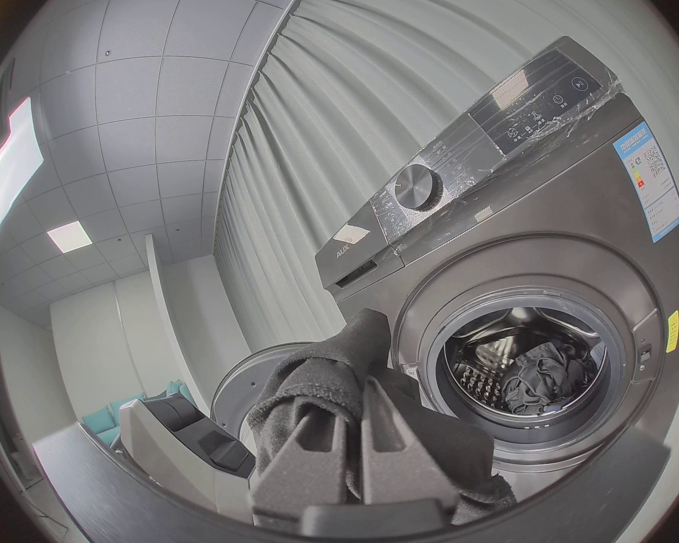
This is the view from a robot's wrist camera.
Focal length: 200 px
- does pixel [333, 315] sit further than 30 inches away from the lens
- yes
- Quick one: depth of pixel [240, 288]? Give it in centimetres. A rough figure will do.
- around 292 centimetres
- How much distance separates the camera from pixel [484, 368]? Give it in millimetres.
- around 475 millimetres
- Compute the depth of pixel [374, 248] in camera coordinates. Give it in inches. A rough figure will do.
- around 12 inches
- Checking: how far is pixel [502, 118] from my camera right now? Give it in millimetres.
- around 140 millimetres
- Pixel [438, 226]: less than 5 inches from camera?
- no
